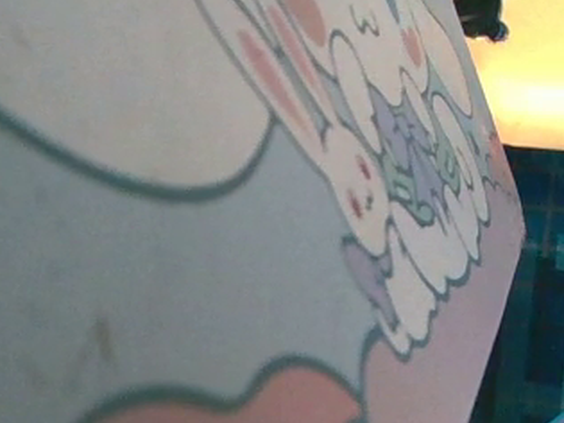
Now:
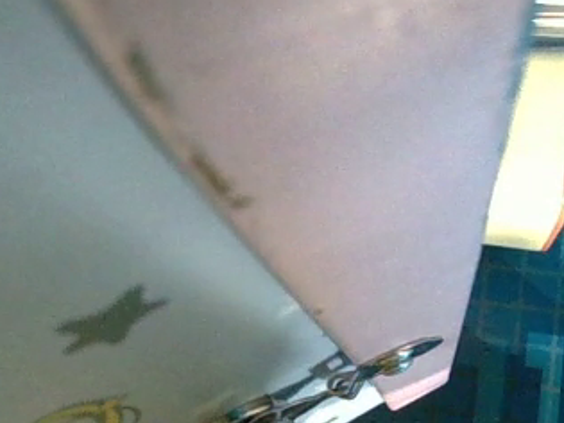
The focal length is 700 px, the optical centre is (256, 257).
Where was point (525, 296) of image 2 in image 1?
[555, 197]
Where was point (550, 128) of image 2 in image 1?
out of view
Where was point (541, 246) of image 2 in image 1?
out of view
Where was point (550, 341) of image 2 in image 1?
out of view
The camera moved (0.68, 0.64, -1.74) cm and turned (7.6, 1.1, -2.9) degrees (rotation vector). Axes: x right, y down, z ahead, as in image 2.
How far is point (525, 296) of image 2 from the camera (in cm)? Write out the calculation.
Same point in image 1: (555, 197)
Lens distortion: small
Corrected for the turn = (555, 197) rotated by (-7.6, -1.1, 2.9) degrees = (539, 305)
Disparity in x = 539 - 525 = 14 px
Pixels from centre = 539 - 256 = 283 px
Depth = (focal length * move right - pixels from centre * move ahead) / disparity = (700 * 0.68 - 283 * (-1.74)) / 14 = (476 - (-492.42)) / 14 = 968.42 / 14 = 69.2 cm
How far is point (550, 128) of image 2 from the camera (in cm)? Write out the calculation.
Same point in image 1: out of view, so can't triangulate
Estimated depth ≈ 47.5 cm
